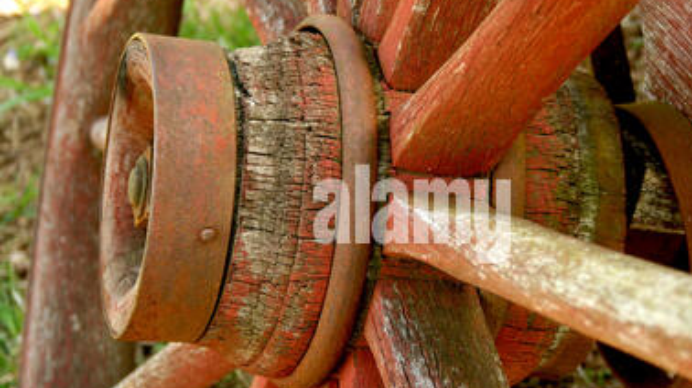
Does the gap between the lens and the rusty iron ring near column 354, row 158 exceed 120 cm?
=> No
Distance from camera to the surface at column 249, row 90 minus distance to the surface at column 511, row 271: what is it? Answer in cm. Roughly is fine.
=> Approximately 16 cm.
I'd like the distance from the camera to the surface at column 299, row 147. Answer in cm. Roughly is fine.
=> Roughly 91 cm from the viewpoint.
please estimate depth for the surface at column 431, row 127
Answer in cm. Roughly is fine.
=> Approximately 87 cm.
